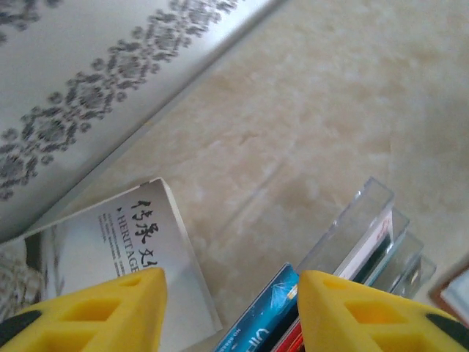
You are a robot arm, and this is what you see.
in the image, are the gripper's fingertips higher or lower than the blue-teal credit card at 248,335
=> higher
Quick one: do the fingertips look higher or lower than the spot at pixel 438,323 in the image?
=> higher
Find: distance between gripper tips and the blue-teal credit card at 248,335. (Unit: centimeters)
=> 12.6 centimeters
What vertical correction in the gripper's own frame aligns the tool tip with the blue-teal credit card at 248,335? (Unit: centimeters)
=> 11.1 centimeters down
